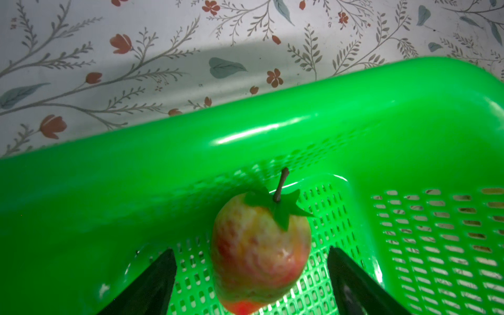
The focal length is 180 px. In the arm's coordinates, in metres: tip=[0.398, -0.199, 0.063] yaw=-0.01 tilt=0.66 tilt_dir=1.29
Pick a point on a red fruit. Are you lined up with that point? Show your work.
Red fruit: at (259, 253)
Spot straight below the gripper: (250, 260)
Gap right in the image ≈ 0.003 m
Gap up in the image ≈ 0.006 m
Image right, in the arm's axes = (cos(yaw), sin(yaw)) = (cos(-0.01), sin(-0.01)) = (1.000, -0.010)
Image up, in the arm's axes = (-sin(yaw), cos(yaw)) = (0.010, 1.000)
Move = gap right · image right + gap up · image up = 0.003 · (1.000, -0.010) + 0.006 · (0.010, 1.000) = (0.003, 0.006) m
Goal = tip + move = (0.398, -0.199) + (0.003, 0.006) = (0.401, -0.193) m
Length of the move = √(0.003² + 0.006²) = 0.007 m
Lined up (within 0.02 m)? 0.007 < 0.02, so yes
